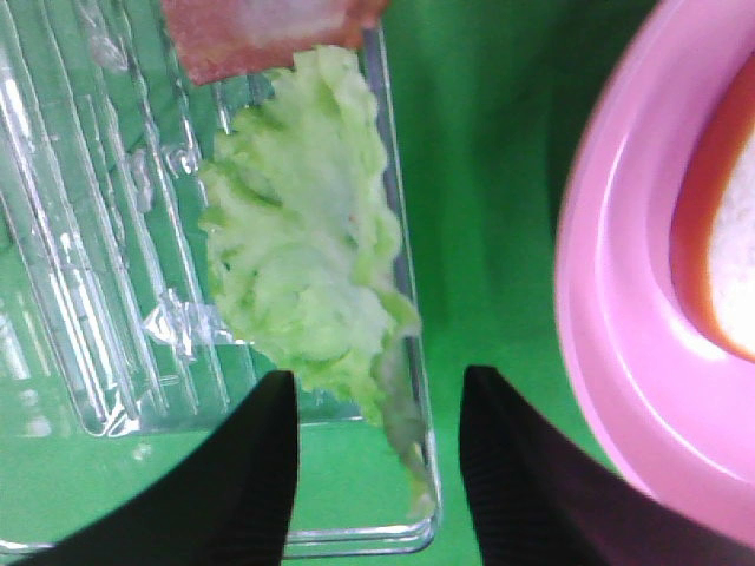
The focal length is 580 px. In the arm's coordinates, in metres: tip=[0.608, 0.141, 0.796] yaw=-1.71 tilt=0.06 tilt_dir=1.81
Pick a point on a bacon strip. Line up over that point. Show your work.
Bacon strip: at (224, 38)
Spot straight below the gripper: (384, 282)
Gap right in the picture: about -0.044 m
Gap up in the picture: about 0.070 m
Picture right, in the arm's axes = (cos(yaw), sin(yaw)) = (cos(-1.71), sin(-1.71)) = (-0.139, -0.990)
Picture up, in the arm's axes = (-sin(yaw), cos(yaw)) = (0.990, -0.139)
Move = gap right * picture right + gap up * picture up = -0.044 * (-0.139, -0.990) + 0.070 * (0.990, -0.139) = (0.075, 0.034) m
Target = tip + move = (0.608, 0.141) + (0.075, 0.034) = (0.683, 0.175) m
Distance to move = sqrt(0.075^2 + 0.034^2) = 0.082 m
Lined up already (within 0.02 m)? 0.082 >= 0.02, so no
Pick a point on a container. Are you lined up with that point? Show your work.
Container: at (119, 350)
Spot straight below the gripper: (384, 282)
Gap right in the picture: about -0.087 m
Gap up in the picture: about -0.029 m
Picture right, in the arm's axes = (cos(yaw), sin(yaw)) = (cos(-1.71), sin(-1.71)) = (-0.139, -0.990)
Picture up, in the arm's axes = (-sin(yaw), cos(yaw)) = (0.990, -0.139)
Move = gap right * picture right + gap up * picture up = -0.087 * (-0.139, -0.990) + (-0.029) * (0.990, -0.139) = (-0.017, 0.090) m
Target = tip + move = (0.608, 0.141) + (-0.017, 0.090) = (0.591, 0.231) m
Distance to move = sqrt((-0.017)^2 + 0.090^2) = 0.092 m
Lined up (within 0.02 m)? 0.092 >= 0.02, so no
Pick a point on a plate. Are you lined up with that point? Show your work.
Plate: at (664, 397)
Spot straight below the gripper: (384, 282)
Gap right in the picture: about 0.084 m
Gap up in the picture: about -0.027 m
Picture right, in the arm's axes = (cos(yaw), sin(yaw)) = (cos(-1.71), sin(-1.71)) = (-0.139, -0.990)
Picture up, in the arm's axes = (-sin(yaw), cos(yaw)) = (0.990, -0.139)
Move = gap right * picture right + gap up * picture up = 0.084 * (-0.139, -0.990) + (-0.027) * (0.990, -0.139) = (-0.038, -0.079) m
Target = tip + move = (0.608, 0.141) + (-0.038, -0.079) = (0.570, 0.062) m
Distance to move = sqrt((-0.038)^2 + (-0.079)^2) = 0.088 m
Lined up (within 0.02 m)? 0.088 >= 0.02, so no
